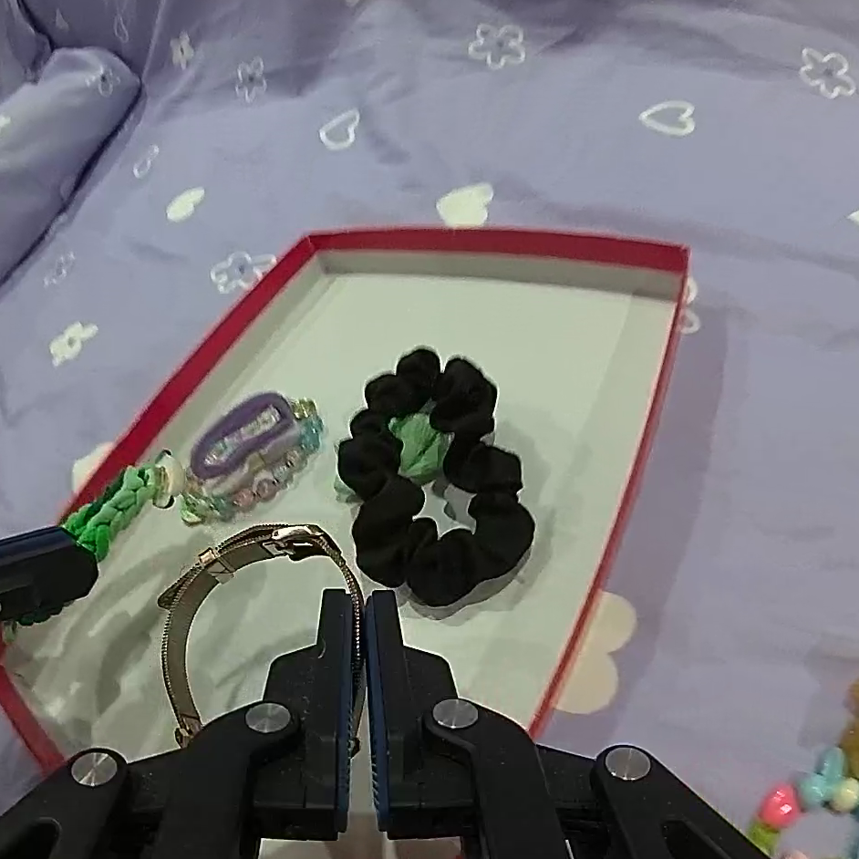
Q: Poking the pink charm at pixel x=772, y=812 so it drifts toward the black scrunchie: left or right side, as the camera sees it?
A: right
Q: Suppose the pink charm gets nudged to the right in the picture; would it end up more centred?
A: no
